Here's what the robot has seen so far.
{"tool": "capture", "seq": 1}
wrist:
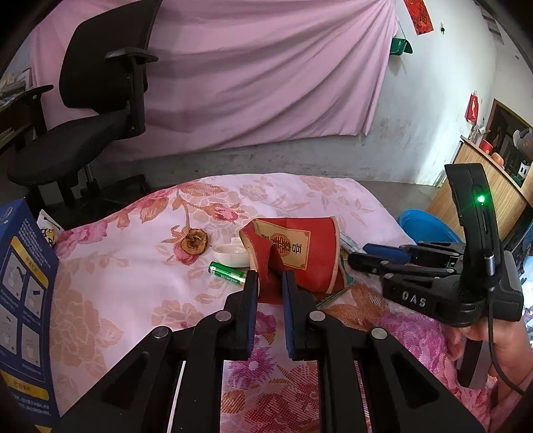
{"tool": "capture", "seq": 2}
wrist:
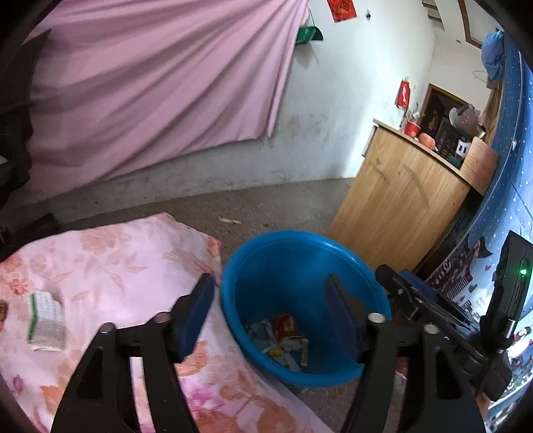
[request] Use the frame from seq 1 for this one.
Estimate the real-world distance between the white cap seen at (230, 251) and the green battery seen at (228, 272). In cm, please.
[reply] 2.1 centimeters
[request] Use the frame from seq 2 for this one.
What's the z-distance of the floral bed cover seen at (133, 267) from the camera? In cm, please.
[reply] 19.0 centimeters
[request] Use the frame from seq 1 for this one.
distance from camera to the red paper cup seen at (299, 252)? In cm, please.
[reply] 13.3 centimeters
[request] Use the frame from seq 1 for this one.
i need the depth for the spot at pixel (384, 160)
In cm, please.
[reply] 142.4 centimeters
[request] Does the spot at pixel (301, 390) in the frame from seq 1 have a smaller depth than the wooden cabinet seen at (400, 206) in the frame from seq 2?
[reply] yes
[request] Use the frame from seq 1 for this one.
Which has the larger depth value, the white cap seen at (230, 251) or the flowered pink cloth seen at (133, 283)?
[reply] the white cap
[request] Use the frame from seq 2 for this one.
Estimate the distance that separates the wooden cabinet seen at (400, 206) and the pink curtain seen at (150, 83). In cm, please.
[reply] 107.5 centimeters
